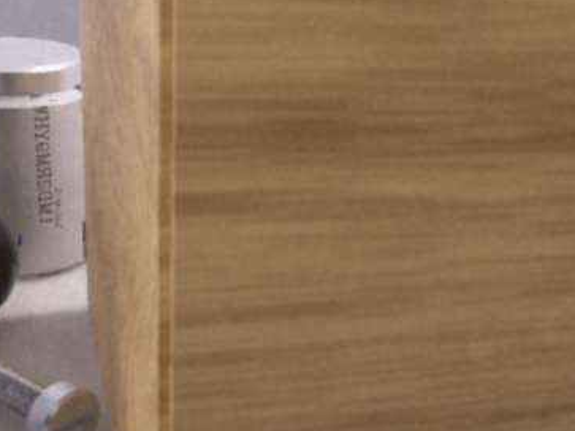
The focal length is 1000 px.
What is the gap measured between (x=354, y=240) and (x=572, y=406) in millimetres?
103

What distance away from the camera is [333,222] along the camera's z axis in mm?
273

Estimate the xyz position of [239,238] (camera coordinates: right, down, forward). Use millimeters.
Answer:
(-12, 6, 267)

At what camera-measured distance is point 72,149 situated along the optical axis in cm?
57.0

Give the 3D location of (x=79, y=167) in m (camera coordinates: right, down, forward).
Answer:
(-0.116, -0.027, 0.579)

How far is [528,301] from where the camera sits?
30.0 cm

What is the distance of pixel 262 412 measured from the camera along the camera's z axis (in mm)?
290

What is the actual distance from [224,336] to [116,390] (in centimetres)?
14.9

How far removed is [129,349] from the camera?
0.354m

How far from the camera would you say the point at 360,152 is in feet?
0.876

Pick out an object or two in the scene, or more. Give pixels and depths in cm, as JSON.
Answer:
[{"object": "jar", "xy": [18, 143], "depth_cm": 55.0}, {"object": "bolt", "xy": [45, 409], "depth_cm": 41.4}]

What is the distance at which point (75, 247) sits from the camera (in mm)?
591

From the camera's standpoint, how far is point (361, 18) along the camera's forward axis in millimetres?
254
